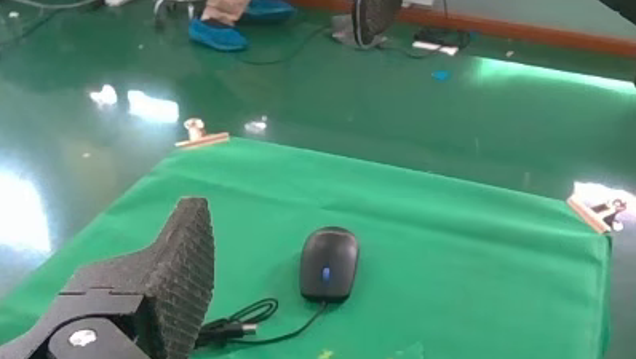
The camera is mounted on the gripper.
Q: Where in the image can you see the mouse? If something is missing from the image, reply "unknown".
A: <329, 264>
Q: In this image, which is closer: the surface at <405, 244> or the surface at <192, 174>?
A: the surface at <405, 244>
